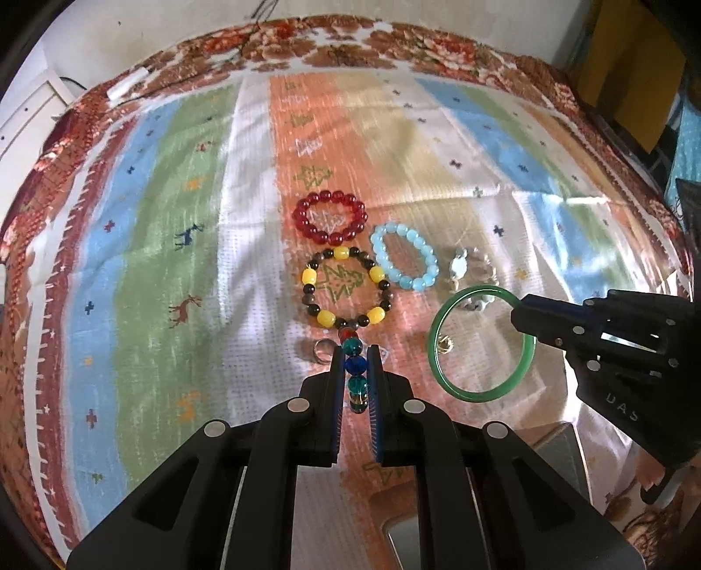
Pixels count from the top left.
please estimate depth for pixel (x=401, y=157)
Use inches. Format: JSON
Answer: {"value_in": 12.2}
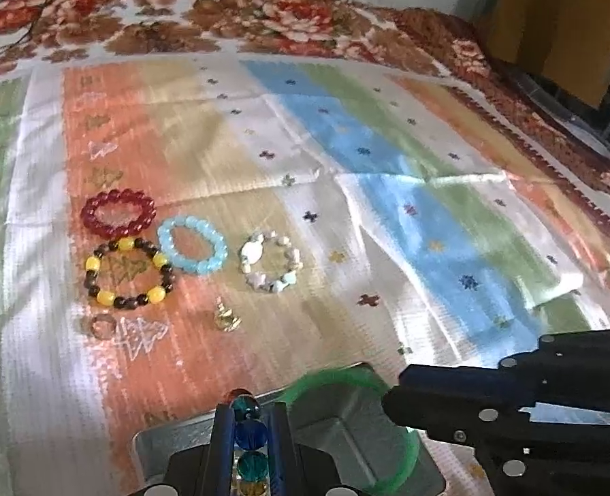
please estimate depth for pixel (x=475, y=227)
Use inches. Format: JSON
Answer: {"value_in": 20.0}
